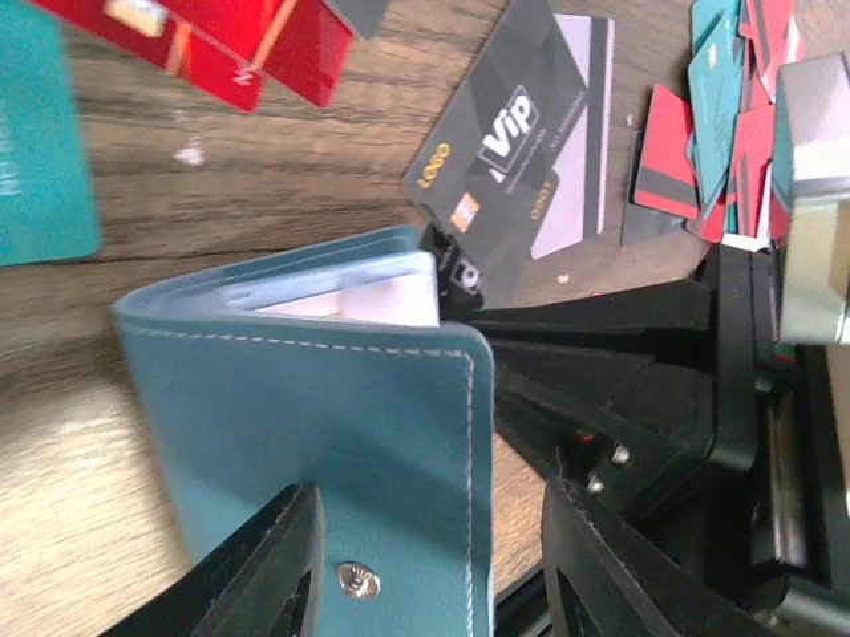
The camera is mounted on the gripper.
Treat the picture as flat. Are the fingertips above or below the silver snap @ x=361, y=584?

The fingertips appear above the silver snap @ x=361, y=584 in the picture.

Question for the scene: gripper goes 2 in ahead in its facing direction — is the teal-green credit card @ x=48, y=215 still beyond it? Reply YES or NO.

NO.

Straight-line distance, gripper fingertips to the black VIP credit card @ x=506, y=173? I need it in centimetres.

About 12.4 cm from the black VIP credit card @ x=506, y=173.

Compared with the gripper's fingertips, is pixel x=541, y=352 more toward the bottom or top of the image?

Pixel x=541, y=352 is nearer the top of the image than the gripper's fingertips.

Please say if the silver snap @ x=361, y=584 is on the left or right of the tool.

Left, that's it.

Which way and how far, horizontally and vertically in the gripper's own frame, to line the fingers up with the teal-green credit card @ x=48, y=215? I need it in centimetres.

The in-plane displacement from the gripper axis to the teal-green credit card @ x=48, y=215 amounts to 7.1 cm left and 5.0 cm up.

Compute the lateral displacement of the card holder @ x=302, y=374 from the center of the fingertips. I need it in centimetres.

Maybe 2.2 cm left.

